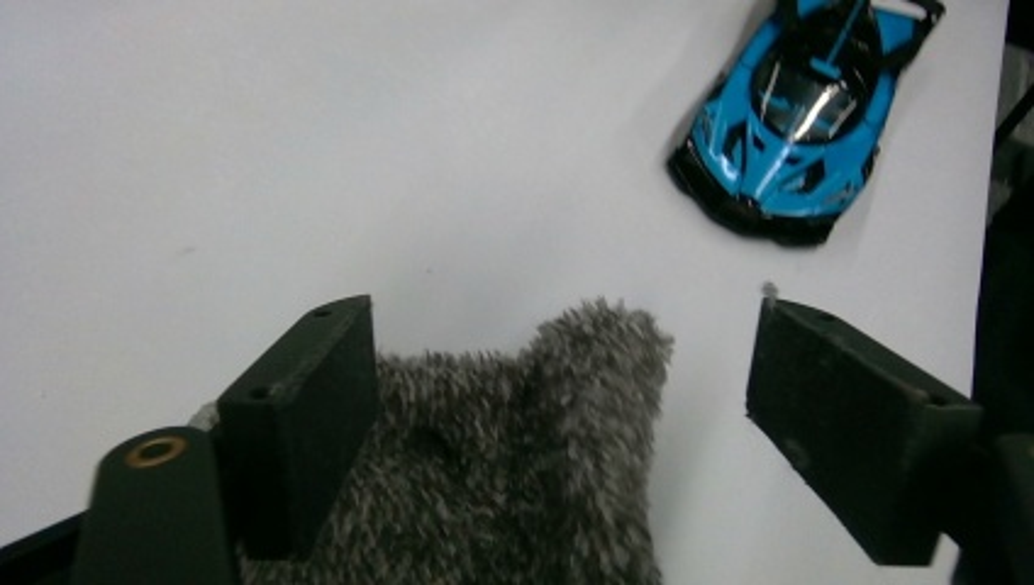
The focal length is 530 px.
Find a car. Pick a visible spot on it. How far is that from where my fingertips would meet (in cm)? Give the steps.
Where the fingertips would meet: pixel (562, 327), depth ~ 11.4 cm
Car: pixel (774, 159), depth ~ 19.5 cm
Forward = object depth - fingertip depth = 19.5 - 11.4 = 8.1 cm
Right of the fingertips ~ 8.5 cm
Down from the fingertips ~ -5.7 cm
Distance = sqrt(forward**2 + right**2 + down**2) = sqrt(8.1**2 + 8.5**2 + (-5.7)**2) = 13.1 cm
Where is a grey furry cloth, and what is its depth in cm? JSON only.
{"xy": [493, 493], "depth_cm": 11.7}
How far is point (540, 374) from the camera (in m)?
0.12
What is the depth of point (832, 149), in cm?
19.7
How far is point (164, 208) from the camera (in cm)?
18.5
